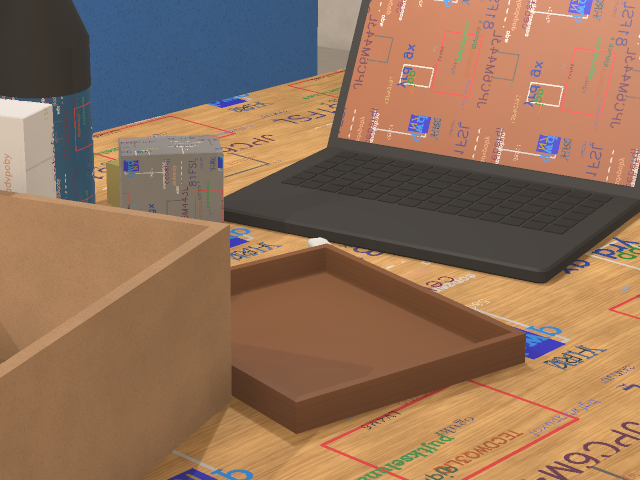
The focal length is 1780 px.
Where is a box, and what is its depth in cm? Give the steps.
Position in the image: (173, 176)
Edges: (119, 181), (223, 178)
Apparent size = √((223 − 119)² + (181 − 178)²) = 104 px
True size ≈ 8.2 cm
Distance from the camera = focal length × true size / apparent size = 1780 × 8.2 / 104 = 140.3 cm
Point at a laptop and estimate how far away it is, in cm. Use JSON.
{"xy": [473, 137], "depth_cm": 159.3}
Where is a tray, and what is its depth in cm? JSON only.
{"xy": [350, 338], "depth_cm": 124.2}
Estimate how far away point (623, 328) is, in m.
1.271
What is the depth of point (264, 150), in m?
1.686
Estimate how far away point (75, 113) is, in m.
1.296
